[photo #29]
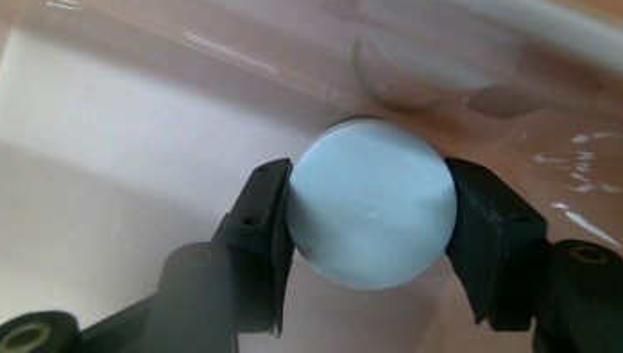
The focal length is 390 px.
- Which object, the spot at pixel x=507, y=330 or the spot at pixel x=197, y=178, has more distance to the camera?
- The spot at pixel x=197, y=178
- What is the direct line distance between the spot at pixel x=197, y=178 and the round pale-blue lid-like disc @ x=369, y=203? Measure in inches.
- Roughly 3.8 in
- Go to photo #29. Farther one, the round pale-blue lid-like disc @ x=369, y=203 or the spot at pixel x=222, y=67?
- The spot at pixel x=222, y=67
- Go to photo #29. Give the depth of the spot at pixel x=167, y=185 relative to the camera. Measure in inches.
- Roughly 6.5 in
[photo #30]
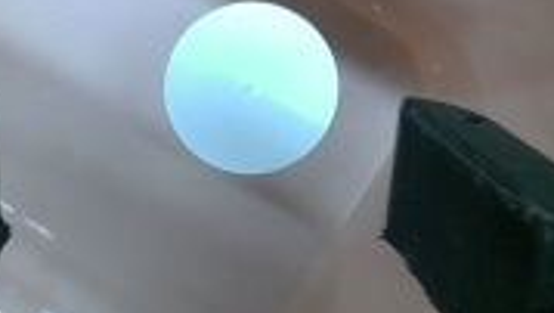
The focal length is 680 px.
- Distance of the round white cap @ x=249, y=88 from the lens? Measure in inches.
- Roughly 6.2 in
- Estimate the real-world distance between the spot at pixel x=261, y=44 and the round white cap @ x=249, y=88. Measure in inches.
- Roughly 0.4 in
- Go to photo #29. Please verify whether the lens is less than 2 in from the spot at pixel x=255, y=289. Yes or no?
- No
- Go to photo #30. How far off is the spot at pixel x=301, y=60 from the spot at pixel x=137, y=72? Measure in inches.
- Roughly 2.7 in
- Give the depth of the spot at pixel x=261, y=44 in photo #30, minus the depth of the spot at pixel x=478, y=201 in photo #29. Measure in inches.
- 3.0 in
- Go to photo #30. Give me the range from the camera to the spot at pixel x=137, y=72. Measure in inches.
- Roughly 8.1 in
